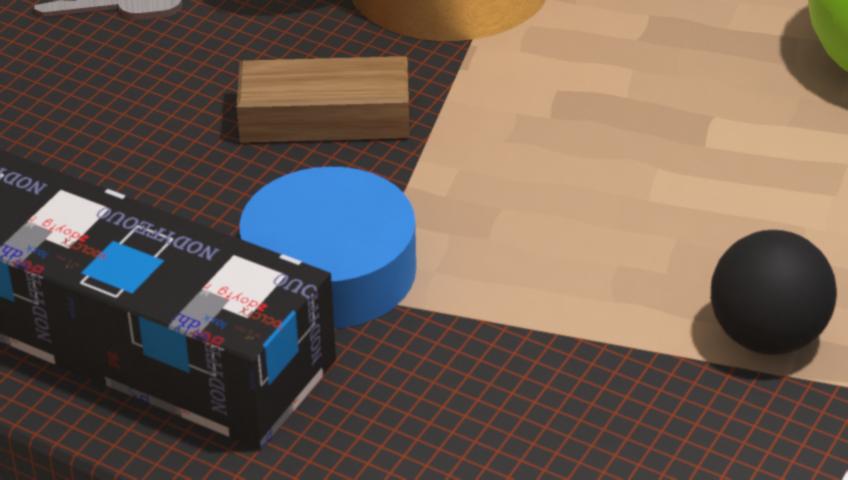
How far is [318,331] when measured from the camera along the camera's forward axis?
0.676 meters

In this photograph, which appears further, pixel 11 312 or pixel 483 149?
pixel 483 149

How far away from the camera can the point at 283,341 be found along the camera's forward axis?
655mm

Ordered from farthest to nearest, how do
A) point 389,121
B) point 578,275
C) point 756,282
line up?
point 389,121, point 578,275, point 756,282

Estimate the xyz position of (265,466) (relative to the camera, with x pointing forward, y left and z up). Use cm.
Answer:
(66.2, 4.9, -6.9)

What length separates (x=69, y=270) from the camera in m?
0.672

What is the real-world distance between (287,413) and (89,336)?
0.067m

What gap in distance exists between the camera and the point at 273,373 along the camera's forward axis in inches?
25.84

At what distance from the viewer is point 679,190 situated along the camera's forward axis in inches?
29.81

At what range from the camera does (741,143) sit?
30.56 inches

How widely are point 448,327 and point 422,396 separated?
0.033 metres

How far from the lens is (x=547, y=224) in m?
0.745

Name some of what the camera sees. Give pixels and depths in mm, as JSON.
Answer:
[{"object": "cylinder", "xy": [340, 235], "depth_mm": 710}]

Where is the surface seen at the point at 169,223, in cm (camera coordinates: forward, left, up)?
(68.8, 8.1, 0.5)

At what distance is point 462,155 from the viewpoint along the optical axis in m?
0.774

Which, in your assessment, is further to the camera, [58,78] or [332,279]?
[58,78]

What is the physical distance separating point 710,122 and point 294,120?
0.151m

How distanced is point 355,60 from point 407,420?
6.51 inches
